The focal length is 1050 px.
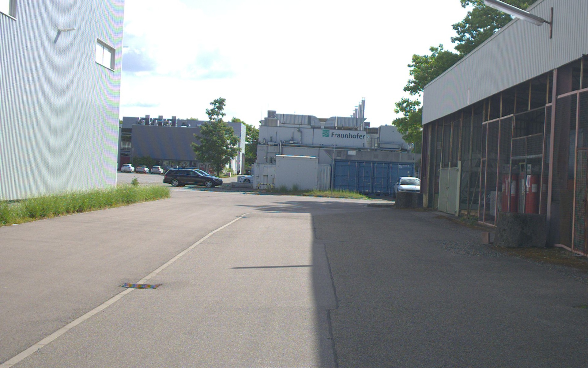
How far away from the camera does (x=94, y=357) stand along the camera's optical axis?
8701mm

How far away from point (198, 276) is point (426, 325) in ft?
18.9

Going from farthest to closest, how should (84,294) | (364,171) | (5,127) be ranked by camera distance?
(364,171) → (5,127) → (84,294)

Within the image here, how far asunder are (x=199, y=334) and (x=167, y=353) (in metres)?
1.14

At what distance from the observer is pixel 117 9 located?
150ft

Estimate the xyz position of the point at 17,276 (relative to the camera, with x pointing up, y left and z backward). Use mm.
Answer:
(-1297, 3736, -14287)

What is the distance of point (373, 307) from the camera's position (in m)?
12.0

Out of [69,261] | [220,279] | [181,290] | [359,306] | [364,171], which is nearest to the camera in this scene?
[359,306]

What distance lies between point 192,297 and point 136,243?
835 centimetres

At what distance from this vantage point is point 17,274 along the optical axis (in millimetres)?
14527

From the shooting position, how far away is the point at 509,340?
9.84m

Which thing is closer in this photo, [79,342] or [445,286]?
[79,342]

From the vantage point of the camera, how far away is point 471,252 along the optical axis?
69.1 feet

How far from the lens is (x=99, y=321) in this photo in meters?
10.9

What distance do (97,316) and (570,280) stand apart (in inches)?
308

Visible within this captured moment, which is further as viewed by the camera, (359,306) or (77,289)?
(77,289)

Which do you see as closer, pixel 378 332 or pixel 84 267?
pixel 378 332

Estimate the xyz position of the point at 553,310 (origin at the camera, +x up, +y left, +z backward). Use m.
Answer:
(-1.51, -3.06, -12.30)

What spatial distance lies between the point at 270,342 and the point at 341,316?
1.75 metres

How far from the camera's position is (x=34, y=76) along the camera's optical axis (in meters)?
33.1

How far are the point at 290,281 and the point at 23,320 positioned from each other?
532 cm

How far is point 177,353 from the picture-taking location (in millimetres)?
8895

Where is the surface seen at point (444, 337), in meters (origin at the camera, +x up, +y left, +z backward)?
(-1.46, -1.44, -9.86)
